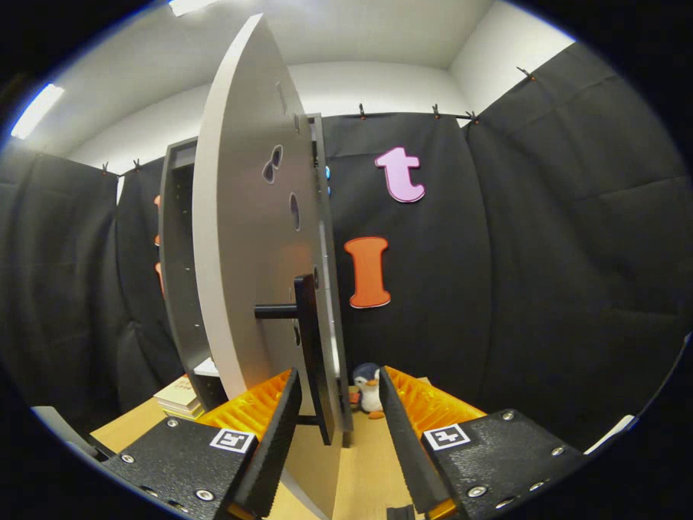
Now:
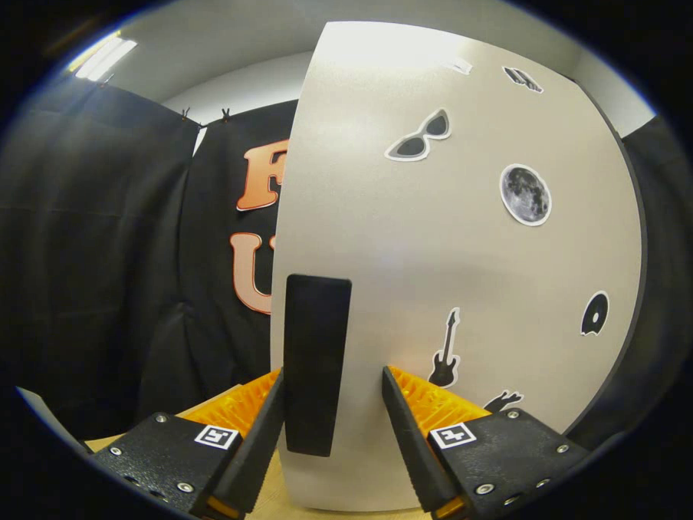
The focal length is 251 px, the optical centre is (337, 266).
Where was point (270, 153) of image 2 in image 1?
hidden
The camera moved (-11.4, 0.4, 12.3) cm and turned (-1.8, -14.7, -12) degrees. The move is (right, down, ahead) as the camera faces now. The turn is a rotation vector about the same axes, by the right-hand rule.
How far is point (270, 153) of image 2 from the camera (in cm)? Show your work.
Match in image 1: hidden, so can't triangulate
Depth by eye ≈ 73.9 cm
